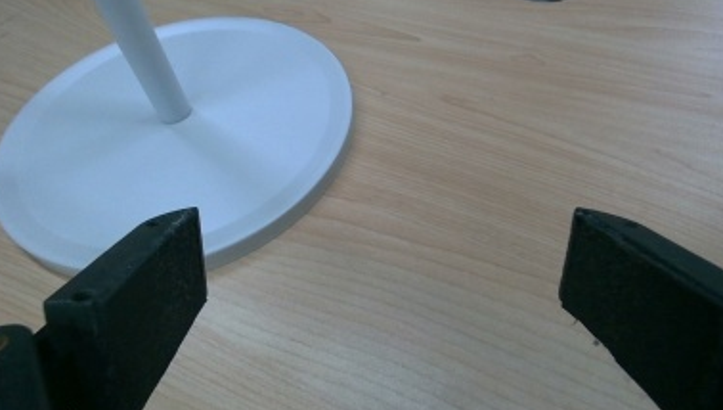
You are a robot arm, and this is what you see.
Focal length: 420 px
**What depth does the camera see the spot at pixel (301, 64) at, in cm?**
26.3 cm

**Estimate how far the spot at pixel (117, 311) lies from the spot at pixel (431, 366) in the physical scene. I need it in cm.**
12.8 cm

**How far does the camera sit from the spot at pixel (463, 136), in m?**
0.235 m

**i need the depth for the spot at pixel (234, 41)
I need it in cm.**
28.3 cm

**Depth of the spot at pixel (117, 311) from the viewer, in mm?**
63 mm

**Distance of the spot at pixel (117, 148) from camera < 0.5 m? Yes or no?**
yes

